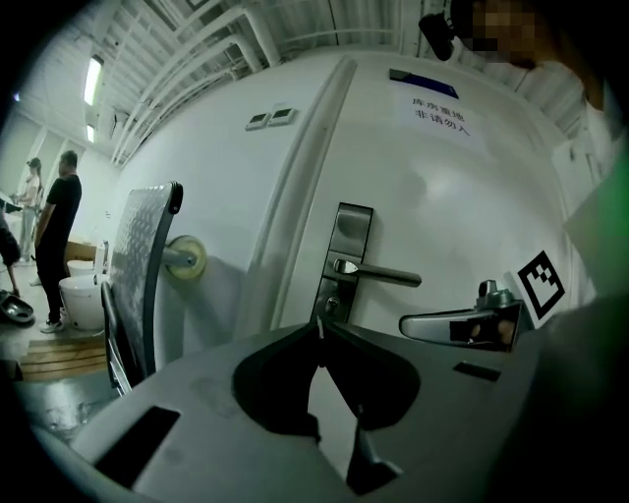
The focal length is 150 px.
Depth-wise, of the door lock at 332,307 and the spot at 204,300, the nearer is the door lock at 332,307.
Relative to the camera, the spot at 396,135 sits at a depth of 29 centimetres.
Of the spot at 409,159 and the spot at 333,126, the one with the larger depth is the spot at 333,126.
Seen from the camera, the spot at 305,248 lies at a depth of 30 centimetres.
The vector from the door lock at 332,307 to the spot at 300,267 has a length of 10 centimetres.
Measured from the camera, the spot at 408,131 is 29 centimetres away.
